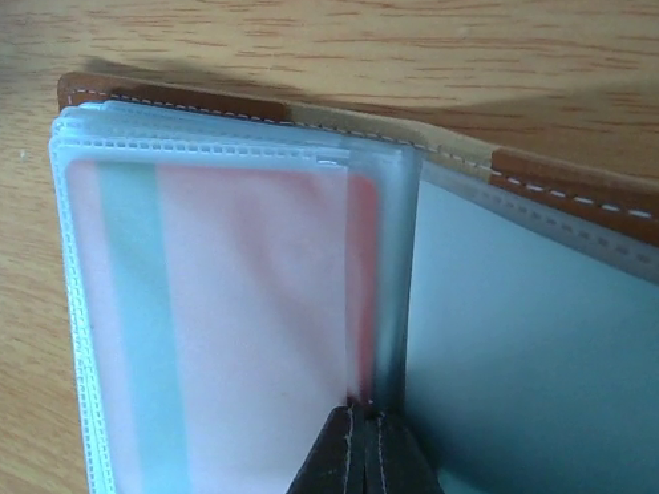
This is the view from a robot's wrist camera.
Which is the more distant of the spot at pixel <565, 132> and the spot at pixel <190, 40>? -> The spot at pixel <190, 40> is the more distant one.
Which has the larger distance to the camera, the spot at pixel <460, 205> or the spot at pixel <235, 420>? -> Probably the spot at pixel <235, 420>.
which one is more distant the spot at pixel <158, 136> or the spot at pixel <37, 387> -> Farther: the spot at pixel <37, 387>
Let me know the depth of the spot at pixel <83, 319>. -> Estimated at 0.10 m.
